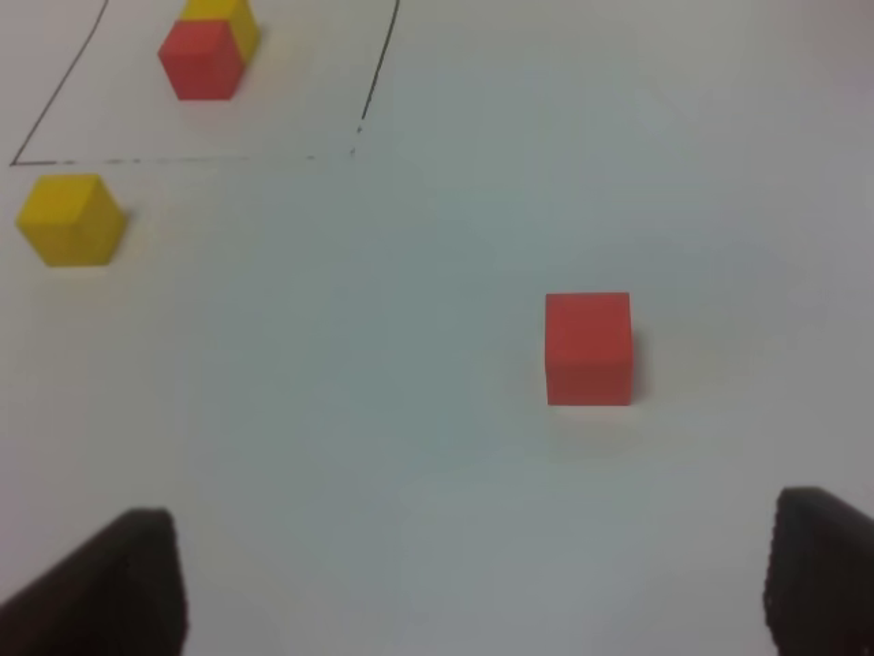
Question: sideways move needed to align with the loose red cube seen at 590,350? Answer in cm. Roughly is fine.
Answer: 7 cm right

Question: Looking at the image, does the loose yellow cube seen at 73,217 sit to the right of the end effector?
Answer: no

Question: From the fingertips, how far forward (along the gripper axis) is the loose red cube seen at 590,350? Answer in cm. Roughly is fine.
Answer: 25 cm

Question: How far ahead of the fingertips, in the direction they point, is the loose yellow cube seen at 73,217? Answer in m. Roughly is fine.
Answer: 0.38 m

